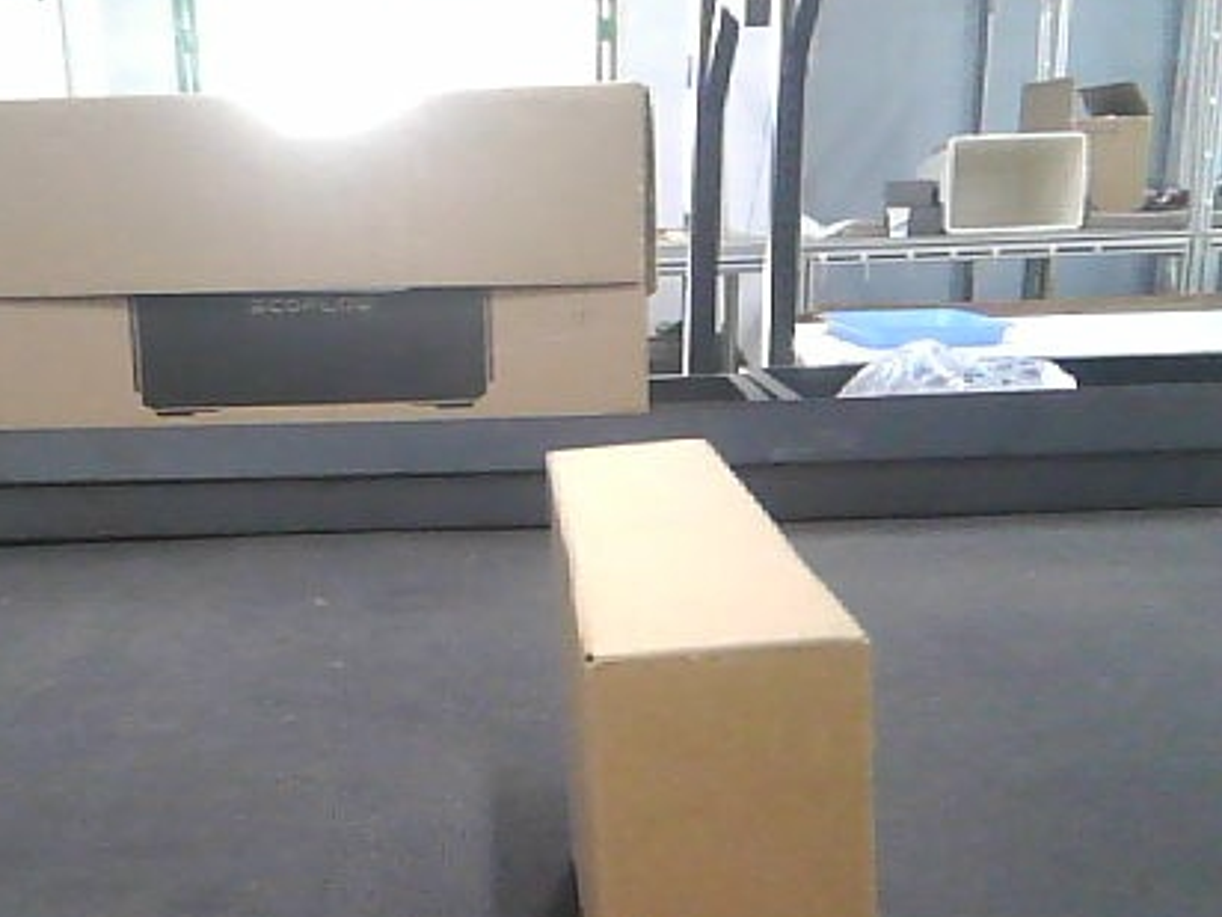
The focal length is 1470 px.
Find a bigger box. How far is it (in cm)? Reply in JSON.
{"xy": [173, 259], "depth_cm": 102.5}
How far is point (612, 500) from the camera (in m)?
0.410
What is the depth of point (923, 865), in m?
0.518
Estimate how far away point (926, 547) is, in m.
0.946
